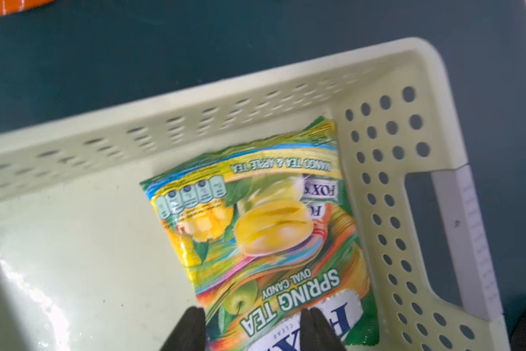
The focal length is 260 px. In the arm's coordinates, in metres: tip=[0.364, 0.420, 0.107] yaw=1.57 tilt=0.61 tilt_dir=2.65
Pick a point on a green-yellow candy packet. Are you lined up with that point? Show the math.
Green-yellow candy packet: at (263, 230)
Spot straight below the gripper: (217, 273)
Gap right in the picture: about 0.030 m
Gap up in the picture: about 0.022 m
Picture right, in the arm's axes = (cos(yaw), sin(yaw)) = (cos(1.57), sin(1.57)) = (0.001, 1.000)
Picture up, in the arm's axes = (-sin(yaw), cos(yaw)) = (-1.000, 0.001)
Move = gap right * picture right + gap up * picture up = 0.030 * (0.001, 1.000) + 0.022 * (-1.000, 0.001) = (-0.022, 0.030) m
New position = tip + move = (0.364, 0.420) + (-0.022, 0.030) = (0.342, 0.450) m
Length of the move = sqrt((-0.022)^2 + 0.030^2) = 0.037 m
Lined up (within 0.02 m)? 0.037 >= 0.02, so no
